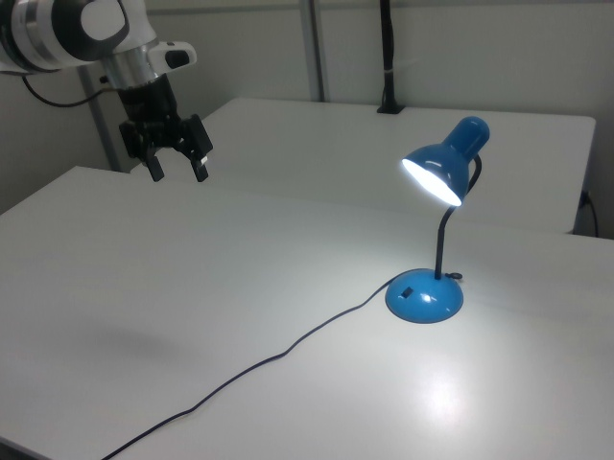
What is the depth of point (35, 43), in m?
0.705
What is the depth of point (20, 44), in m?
0.715
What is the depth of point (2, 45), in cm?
72.7
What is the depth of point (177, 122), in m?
0.861
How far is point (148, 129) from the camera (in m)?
0.886
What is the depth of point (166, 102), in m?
0.847
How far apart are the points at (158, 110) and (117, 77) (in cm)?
7.1
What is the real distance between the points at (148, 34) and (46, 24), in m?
0.149
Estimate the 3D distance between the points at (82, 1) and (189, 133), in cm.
22.8
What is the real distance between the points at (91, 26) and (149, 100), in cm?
14.6
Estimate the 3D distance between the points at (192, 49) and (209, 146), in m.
0.141
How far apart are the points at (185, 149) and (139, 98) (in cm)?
9.8
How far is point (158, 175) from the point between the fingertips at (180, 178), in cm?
4.3
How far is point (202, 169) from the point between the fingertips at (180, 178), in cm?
5.9
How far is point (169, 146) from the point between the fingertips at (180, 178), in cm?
6.6
